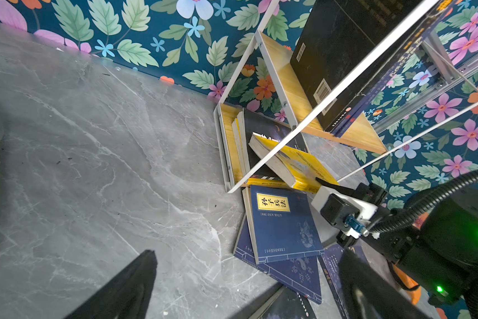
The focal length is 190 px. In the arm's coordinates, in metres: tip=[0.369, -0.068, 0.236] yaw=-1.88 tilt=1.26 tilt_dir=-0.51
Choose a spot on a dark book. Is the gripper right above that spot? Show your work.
Dark book: pixel (286, 305)
Spot straight below the gripper: (153, 307)
Gap right in the image ≈ 0.202 m
Gap up in the image ≈ 0.007 m
Image right, in the arm's axes = (cos(yaw), sin(yaw)) = (cos(-1.88), sin(-1.88)) = (-0.304, -0.953)
Image up, in the arm's axes = (-sin(yaw), cos(yaw)) = (0.953, -0.304)
Move = gap right × image right + gap up × image up = 0.202 × (-0.304, -0.953) + 0.007 × (0.953, -0.304) = (-0.055, -0.195) m
Goal = tip + move = (0.369, -0.068) + (-0.055, -0.195) = (0.314, -0.263) m
Distance to move = √((-0.055)² + (-0.195)²) = 0.203 m
Lined up (within 0.02 m)? 0.203 ≥ 0.02, so no
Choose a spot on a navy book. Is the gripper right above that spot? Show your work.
Navy book: pixel (284, 237)
Spot straight below the gripper: (153, 307)
Gap right in the image ≈ 0.203 m
Gap up in the image ≈ 0.106 m
Image right, in the arm's axes = (cos(yaw), sin(yaw)) = (cos(-1.88), sin(-1.88)) = (-0.304, -0.953)
Image up, in the arm's axes = (-sin(yaw), cos(yaw)) = (0.953, -0.304)
Move = gap right × image right + gap up × image up = 0.203 × (-0.304, -0.953) + 0.106 × (0.953, -0.304) = (0.039, -0.226) m
Goal = tip + move = (0.369, -0.068) + (0.039, -0.226) = (0.408, -0.294) m
Distance to move = √(0.039² + (-0.226)²) = 0.229 m
Lined up (within 0.02 m)? 0.229 ≥ 0.02, so no
